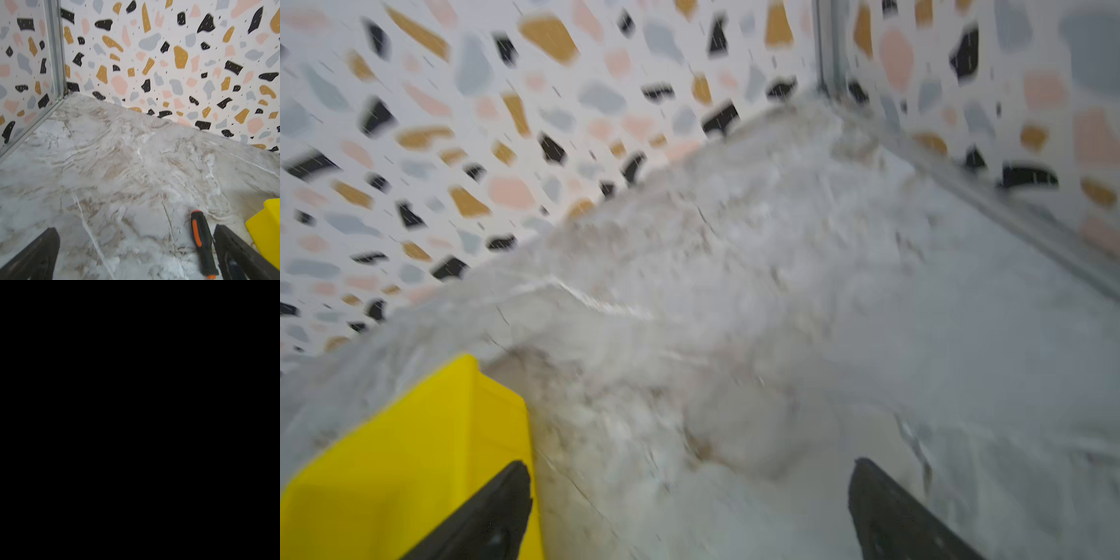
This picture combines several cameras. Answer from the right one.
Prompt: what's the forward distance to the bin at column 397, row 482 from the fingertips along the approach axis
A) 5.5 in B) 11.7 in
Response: A

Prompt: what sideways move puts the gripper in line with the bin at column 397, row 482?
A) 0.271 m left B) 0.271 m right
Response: A

